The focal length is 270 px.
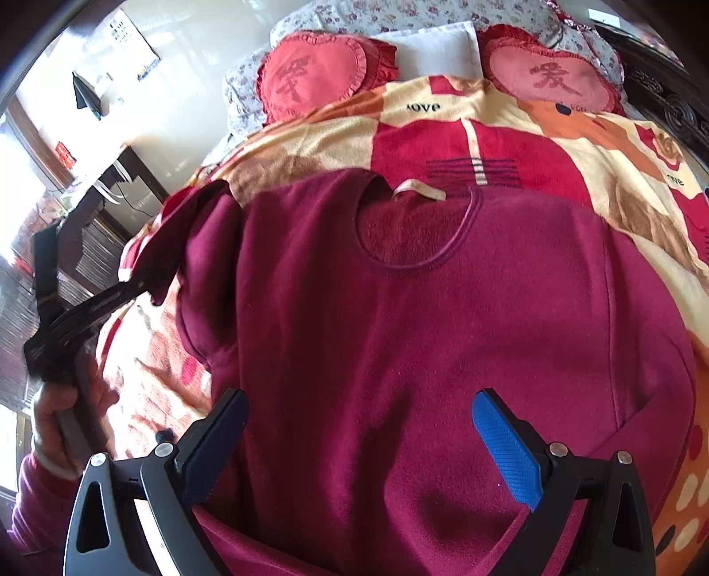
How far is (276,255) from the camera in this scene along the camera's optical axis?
215 millimetres

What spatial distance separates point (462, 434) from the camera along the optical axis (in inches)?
5.54

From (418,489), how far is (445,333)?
0.318 feet

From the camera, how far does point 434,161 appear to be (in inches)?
11.42

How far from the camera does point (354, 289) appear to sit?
0.639 feet

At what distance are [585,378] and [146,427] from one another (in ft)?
1.345

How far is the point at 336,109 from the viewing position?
1.160ft

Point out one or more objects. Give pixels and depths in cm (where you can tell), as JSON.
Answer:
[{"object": "dark wooden desk", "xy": [111, 186]}, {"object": "maroon fleece sweatshirt", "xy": [421, 310], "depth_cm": 17.2}]

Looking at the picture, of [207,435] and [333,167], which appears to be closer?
[207,435]

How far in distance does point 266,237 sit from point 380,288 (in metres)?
0.112

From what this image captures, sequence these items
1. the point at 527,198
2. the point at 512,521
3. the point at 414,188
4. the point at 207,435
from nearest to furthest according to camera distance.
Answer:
the point at 207,435, the point at 512,521, the point at 527,198, the point at 414,188

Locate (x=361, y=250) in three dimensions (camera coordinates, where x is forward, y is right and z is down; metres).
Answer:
(0.200, 0.004, -0.048)

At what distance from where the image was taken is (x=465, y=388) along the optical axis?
147mm

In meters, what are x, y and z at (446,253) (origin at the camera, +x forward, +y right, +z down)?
(0.173, 0.060, -0.041)

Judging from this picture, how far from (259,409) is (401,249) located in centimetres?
15.1

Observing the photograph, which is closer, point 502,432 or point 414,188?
point 502,432

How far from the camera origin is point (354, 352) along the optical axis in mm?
180

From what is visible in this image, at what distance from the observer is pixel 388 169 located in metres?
0.304
